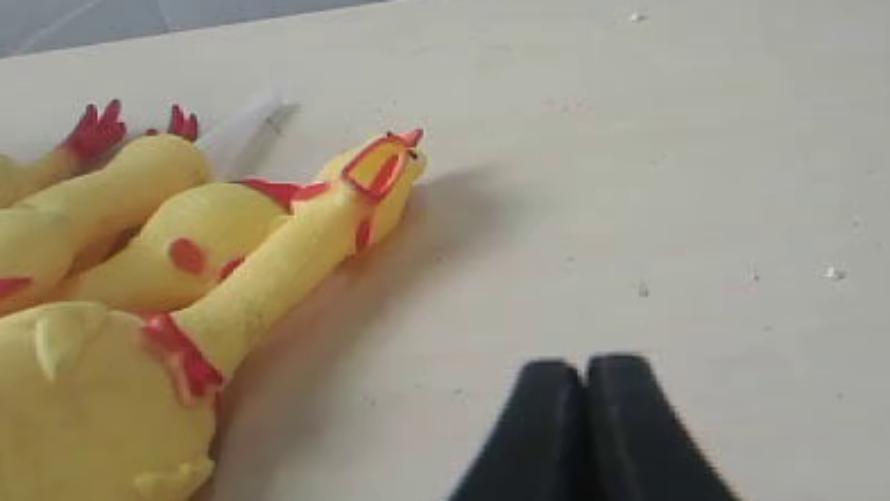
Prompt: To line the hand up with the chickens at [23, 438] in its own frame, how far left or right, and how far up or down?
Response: Left by 0.151 m; down by 0.110 m

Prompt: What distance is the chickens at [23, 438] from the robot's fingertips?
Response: Approx. 0.247 m

